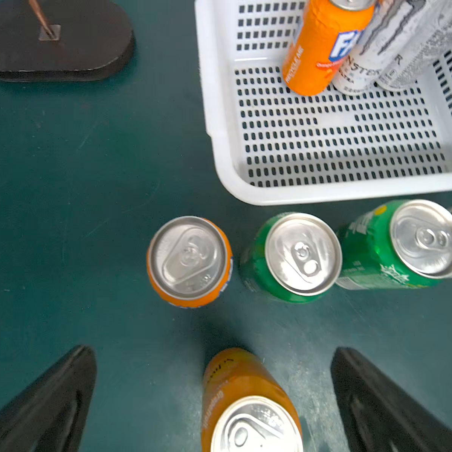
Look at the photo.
Is the orange Fanta can at (334,24) still farther away than 400 millimeters along the line the tool tip is pointing? True or false? -> False.
does the tool need to go right to center on the orange Fanta can at (334,24)
True or false? -> True.
For the orange Fanta can at (334,24), give the up-or-down offset from the gripper's boresight in the wrist image. -> Up by 134 millimeters.
